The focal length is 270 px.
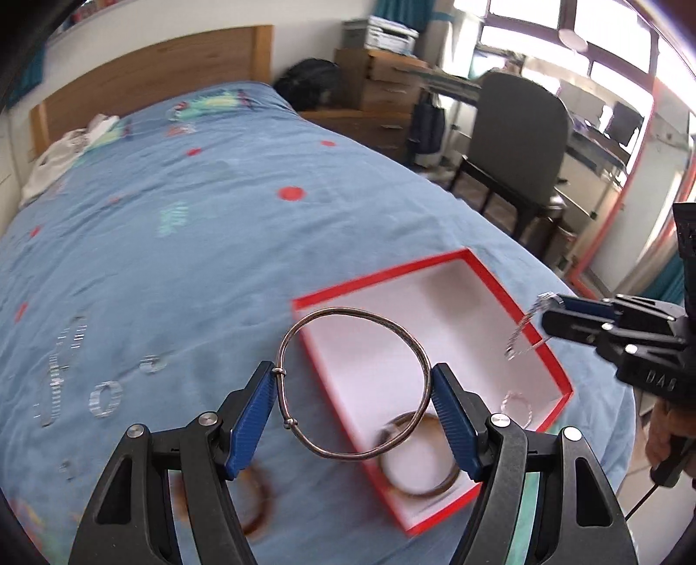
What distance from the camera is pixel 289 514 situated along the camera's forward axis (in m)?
0.14

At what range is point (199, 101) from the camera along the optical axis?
2.619 feet

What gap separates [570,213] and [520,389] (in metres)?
1.42

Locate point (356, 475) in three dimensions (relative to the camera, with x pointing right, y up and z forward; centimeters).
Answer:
(0.2, -13.2, 16.6)

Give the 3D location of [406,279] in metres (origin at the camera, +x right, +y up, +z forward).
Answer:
(0.055, 0.017, 0.277)

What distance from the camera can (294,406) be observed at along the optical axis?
0.638 ft

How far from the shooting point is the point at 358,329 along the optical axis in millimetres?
252

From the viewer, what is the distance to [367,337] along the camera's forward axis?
24.8 cm

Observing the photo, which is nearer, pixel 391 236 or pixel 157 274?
pixel 157 274

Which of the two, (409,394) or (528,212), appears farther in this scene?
(528,212)

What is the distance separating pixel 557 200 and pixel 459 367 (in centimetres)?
110.1

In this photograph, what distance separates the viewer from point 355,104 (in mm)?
1342

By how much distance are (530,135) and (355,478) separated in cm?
104.3

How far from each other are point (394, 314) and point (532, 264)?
278 millimetres

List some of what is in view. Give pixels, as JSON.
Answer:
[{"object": "thin metal bangle", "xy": [353, 383]}]

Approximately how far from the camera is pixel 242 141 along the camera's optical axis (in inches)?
22.79

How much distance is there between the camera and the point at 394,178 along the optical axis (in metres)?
0.49

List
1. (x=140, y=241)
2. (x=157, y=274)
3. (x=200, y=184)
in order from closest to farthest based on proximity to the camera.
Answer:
(x=157, y=274) < (x=140, y=241) < (x=200, y=184)
